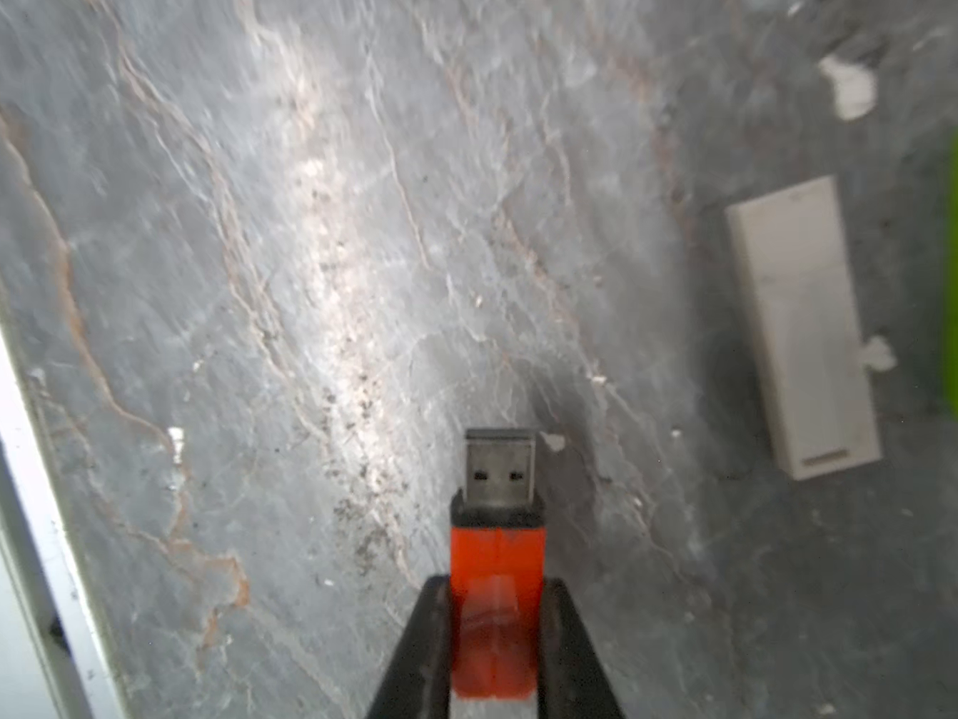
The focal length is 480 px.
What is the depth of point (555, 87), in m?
0.10
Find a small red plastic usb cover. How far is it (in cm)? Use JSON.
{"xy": [498, 508], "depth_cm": 8.8}
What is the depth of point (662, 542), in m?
0.12
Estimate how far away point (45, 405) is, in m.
0.12
